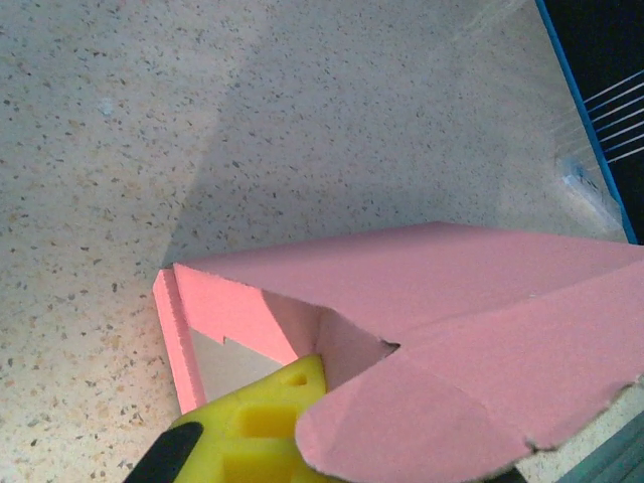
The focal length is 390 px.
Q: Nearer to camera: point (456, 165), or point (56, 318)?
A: point (56, 318)
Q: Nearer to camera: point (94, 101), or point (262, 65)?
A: point (94, 101)
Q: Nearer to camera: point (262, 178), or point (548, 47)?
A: point (262, 178)
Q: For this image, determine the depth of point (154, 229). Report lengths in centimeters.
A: 19.6
